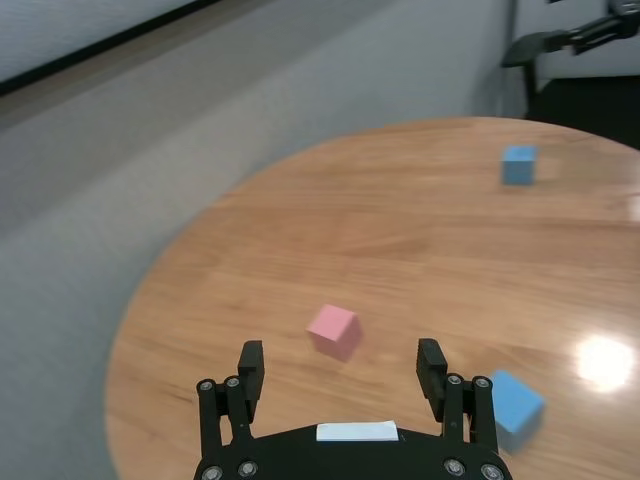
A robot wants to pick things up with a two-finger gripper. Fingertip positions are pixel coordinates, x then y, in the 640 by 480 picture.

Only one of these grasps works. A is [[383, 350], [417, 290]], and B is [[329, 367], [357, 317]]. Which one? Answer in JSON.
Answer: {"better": "B", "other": "misses"}

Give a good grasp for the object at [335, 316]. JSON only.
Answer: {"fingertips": [[320, 372], [360, 310]]}

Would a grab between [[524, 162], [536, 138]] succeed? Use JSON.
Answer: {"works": false, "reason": "misses"}

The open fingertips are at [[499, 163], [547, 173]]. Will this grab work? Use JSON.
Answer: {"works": true}

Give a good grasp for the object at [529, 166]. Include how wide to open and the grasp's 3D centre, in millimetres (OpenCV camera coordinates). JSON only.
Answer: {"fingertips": [[494, 172], [545, 172]], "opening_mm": 51, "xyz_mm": [224, -79, 429]}

